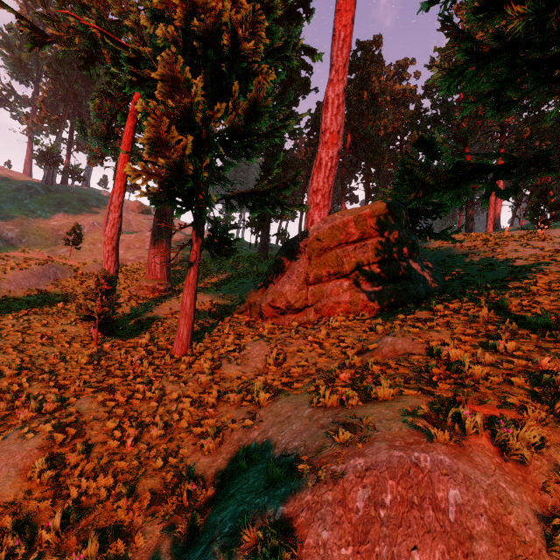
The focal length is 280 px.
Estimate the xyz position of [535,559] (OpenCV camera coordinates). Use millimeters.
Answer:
(2437, 2662, 2666)

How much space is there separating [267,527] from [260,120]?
11362mm

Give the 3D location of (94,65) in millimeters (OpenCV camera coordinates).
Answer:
(-16353, -18892, 24625)

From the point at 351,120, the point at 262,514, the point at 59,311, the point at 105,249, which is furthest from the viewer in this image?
the point at 351,120

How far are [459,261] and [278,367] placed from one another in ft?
46.5

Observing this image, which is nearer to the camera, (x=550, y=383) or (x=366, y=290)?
(x=550, y=383)

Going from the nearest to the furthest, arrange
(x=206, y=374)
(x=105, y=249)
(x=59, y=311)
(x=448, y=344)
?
(x=448, y=344) < (x=206, y=374) < (x=105, y=249) < (x=59, y=311)

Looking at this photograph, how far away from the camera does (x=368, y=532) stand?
301 cm

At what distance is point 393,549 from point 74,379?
11378 millimetres

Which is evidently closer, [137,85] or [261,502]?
[261,502]

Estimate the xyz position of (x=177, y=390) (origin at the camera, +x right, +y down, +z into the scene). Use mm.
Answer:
(-3067, 3301, 8352)

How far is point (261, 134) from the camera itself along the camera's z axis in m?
10.2

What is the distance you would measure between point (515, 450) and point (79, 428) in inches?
344

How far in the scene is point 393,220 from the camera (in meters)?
13.6

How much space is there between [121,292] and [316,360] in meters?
18.8

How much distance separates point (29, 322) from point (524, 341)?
813 inches

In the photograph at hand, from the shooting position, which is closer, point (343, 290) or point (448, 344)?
point (448, 344)

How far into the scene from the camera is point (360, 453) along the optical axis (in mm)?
3541

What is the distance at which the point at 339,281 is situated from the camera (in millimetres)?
13281

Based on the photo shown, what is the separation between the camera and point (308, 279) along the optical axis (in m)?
13.7

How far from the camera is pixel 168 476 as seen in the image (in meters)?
5.35

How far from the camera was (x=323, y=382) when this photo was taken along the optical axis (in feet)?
22.2

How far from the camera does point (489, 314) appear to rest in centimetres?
916
